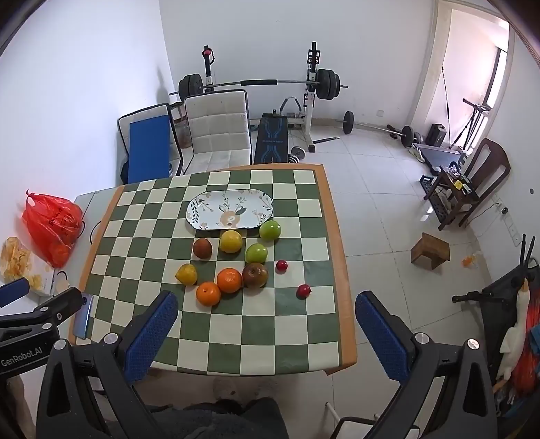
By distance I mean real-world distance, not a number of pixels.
* **range point (287,108) to point (144,151):** 1662 millimetres.
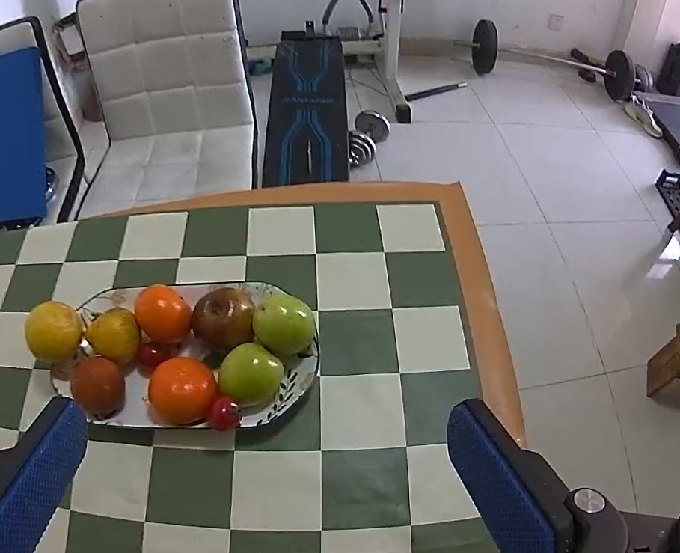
* **range point (613,162) to point (285,238):** 1901 millimetres.
